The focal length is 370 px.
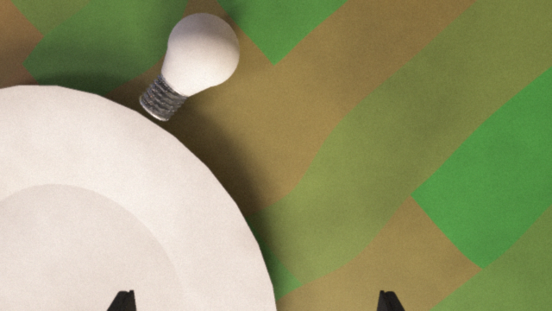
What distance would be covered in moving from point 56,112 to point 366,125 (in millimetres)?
154

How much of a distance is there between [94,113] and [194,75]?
0.06m

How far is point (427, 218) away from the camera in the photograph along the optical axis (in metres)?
0.17

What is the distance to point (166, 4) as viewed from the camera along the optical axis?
18.0cm

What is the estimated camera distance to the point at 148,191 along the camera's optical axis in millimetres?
186

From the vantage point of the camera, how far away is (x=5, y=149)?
0.20 meters

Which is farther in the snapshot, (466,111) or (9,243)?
(9,243)

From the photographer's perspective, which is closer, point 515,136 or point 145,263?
point 515,136

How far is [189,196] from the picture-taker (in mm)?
180

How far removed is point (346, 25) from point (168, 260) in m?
0.15

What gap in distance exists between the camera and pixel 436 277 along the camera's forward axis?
176mm

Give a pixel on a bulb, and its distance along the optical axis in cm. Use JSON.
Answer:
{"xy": [192, 63], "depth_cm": 15.1}

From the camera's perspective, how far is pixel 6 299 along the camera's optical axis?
0.22 meters

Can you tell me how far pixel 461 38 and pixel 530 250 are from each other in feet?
0.33

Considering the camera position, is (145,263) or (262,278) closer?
(262,278)

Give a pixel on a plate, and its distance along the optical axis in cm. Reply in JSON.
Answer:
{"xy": [114, 213], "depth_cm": 19.9}

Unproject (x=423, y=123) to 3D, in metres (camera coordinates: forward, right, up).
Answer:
(0.166, 0.067, 0.015)

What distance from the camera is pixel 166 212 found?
0.19 meters

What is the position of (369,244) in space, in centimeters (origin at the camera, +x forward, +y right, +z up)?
(17.9, 4.6, -4.3)
